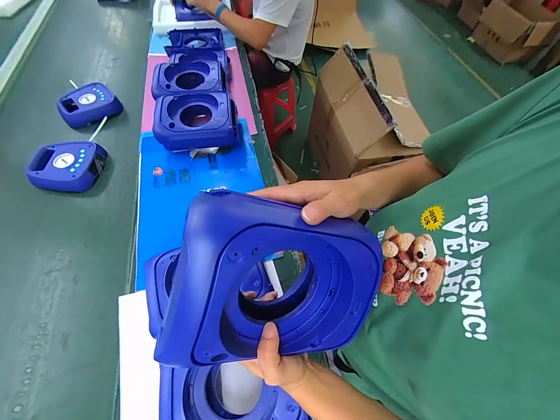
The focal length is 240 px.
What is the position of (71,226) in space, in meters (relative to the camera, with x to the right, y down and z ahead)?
(-0.529, 0.043, 0.611)

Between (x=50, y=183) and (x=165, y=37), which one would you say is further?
(x=165, y=37)

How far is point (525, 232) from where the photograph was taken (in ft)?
0.556

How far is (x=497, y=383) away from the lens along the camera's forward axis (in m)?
0.157

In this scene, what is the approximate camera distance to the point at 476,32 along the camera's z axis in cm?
182.8

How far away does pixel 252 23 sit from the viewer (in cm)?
97.0

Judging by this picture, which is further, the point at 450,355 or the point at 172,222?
the point at 172,222

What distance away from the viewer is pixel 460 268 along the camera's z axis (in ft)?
0.679

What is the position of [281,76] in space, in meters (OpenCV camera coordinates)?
(0.006, -0.722, 1.305)

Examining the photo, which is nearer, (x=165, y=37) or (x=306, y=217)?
(x=306, y=217)

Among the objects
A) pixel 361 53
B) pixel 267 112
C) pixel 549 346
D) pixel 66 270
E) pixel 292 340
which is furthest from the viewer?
pixel 361 53

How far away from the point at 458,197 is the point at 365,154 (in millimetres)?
870

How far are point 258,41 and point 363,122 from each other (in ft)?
1.906

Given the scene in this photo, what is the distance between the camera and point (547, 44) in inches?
65.58

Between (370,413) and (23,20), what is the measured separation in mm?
1750

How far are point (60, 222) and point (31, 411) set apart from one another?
1.309 feet

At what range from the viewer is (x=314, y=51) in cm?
192.2

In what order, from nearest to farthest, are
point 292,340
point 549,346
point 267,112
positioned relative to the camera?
point 549,346 → point 292,340 → point 267,112

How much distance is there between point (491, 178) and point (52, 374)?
2.458 feet

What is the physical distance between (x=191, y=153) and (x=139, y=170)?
0.500 ft

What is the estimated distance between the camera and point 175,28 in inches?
36.67

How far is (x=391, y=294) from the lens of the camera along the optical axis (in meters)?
0.277

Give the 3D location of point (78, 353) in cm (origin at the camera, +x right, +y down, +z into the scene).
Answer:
(-40.6, 29.0, 48.7)
